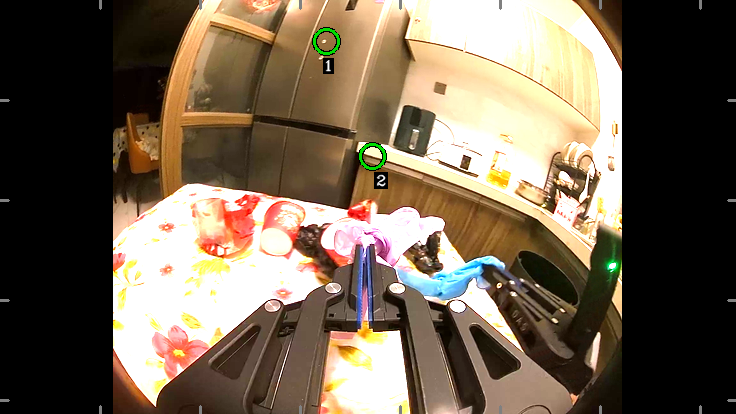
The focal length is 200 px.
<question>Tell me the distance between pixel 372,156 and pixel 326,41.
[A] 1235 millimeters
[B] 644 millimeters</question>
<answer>B</answer>
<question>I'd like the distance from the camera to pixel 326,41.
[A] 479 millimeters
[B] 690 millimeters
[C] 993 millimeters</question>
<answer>B</answer>
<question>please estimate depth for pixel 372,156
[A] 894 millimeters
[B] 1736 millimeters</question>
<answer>A</answer>
